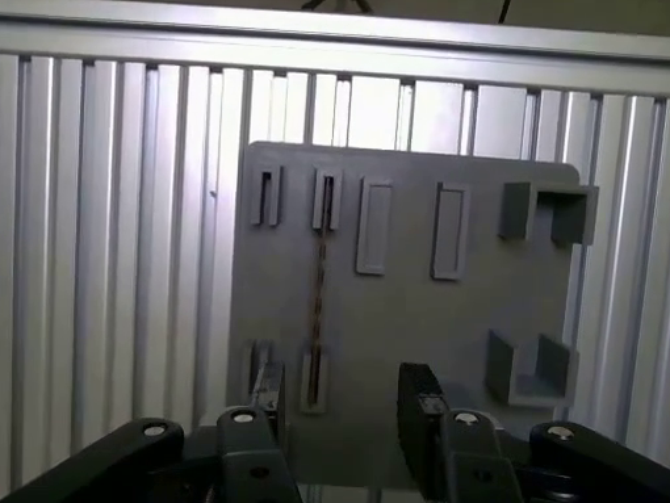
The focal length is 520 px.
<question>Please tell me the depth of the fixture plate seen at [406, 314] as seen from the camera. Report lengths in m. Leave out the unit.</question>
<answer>0.327</answer>
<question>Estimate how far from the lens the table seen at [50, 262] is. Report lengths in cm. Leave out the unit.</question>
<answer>31.8</answer>
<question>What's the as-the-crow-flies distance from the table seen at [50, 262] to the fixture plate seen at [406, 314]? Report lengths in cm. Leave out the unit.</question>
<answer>22.7</answer>
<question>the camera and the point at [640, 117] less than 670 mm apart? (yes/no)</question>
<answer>Yes.</answer>
